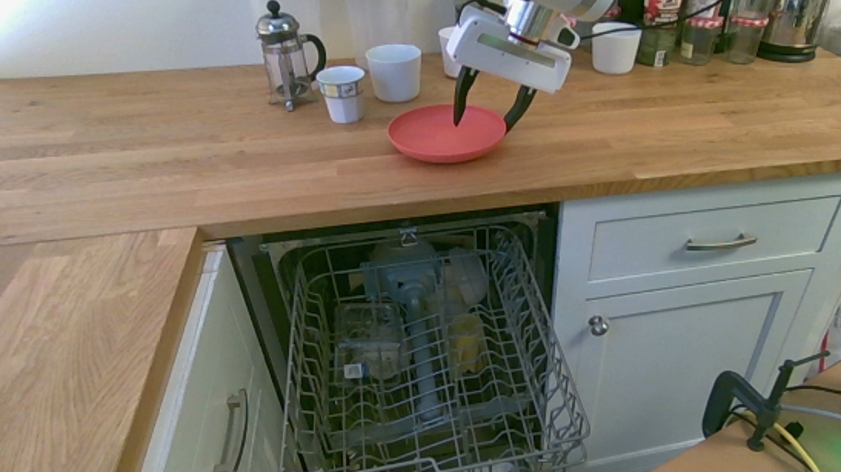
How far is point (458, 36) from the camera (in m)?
0.888
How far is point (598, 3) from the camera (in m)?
0.800
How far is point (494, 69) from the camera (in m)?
0.936
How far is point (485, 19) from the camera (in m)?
0.882
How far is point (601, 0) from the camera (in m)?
0.798
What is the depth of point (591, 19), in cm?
82.8
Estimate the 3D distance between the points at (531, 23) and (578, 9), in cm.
9.9
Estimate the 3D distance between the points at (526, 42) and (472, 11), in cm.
9.1
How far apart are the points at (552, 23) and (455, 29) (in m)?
0.144
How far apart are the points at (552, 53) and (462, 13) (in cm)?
15.7
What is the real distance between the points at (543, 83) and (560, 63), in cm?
4.0
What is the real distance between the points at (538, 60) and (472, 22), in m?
0.129
